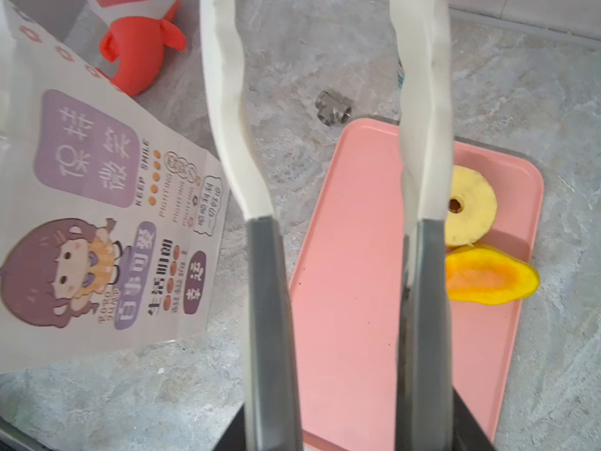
Input: If you had to move the paper bag at column 52, row 205 by hand to line it up with the gripper, which sideways direction in the image would you move it?
Output: Right
Input: If someone dragged the paper bag at column 52, row 205 to the pink tray at column 346, row 274, would that drag bring the object closer to the camera or farther from it?
Output: Farther
Input: hey, in this photo is the pink tray at column 346, row 274 on the left or right side of the paper bag at column 52, row 205?
Output: Right
Input: Along the camera's depth axis, is the small metal fitting closer or farther than the paper bag at column 52, row 205?
Output: Farther
Input: Measured from the small metal fitting, is the paper bag at column 52, row 205 up or down in the camera frame?
Output: Down
Input: Does the small metal fitting sit left of your fingertips? Yes or no?
Output: Yes
